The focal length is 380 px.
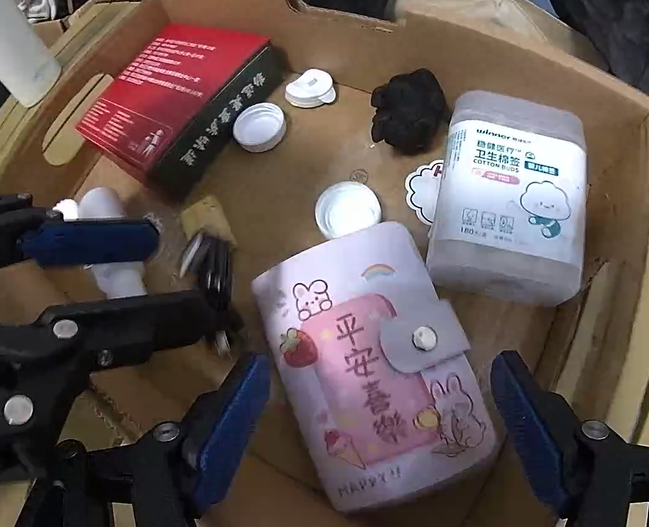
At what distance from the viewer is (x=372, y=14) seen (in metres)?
0.27

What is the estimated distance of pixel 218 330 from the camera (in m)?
0.16

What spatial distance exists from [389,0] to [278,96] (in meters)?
0.15

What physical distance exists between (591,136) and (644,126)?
28 millimetres

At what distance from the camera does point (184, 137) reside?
0.576 ft

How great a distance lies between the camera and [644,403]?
12.4cm

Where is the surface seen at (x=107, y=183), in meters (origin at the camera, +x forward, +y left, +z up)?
(0.219, 0.147, 0.051)

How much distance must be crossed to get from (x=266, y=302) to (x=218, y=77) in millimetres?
121

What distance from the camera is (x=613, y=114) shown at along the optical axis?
0.11 metres

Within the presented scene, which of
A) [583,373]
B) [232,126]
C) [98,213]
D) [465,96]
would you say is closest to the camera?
[583,373]

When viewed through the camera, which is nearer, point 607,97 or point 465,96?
point 607,97

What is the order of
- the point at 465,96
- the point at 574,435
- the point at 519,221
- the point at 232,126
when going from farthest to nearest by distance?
the point at 232,126
the point at 465,96
the point at 519,221
the point at 574,435

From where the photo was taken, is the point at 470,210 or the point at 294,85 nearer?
the point at 470,210

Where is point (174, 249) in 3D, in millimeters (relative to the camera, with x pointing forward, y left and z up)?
(190, 81, 7)

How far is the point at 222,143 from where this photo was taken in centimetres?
20.1

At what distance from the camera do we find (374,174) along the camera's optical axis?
183 millimetres

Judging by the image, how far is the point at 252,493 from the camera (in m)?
0.11

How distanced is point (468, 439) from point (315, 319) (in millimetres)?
74

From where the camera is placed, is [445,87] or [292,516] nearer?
[292,516]

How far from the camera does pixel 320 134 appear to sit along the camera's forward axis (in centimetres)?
19.7

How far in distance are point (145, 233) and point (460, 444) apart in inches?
5.90

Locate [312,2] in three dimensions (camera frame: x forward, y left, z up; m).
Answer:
(0.295, 0.020, 0.246)

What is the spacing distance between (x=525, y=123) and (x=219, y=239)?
0.14 metres
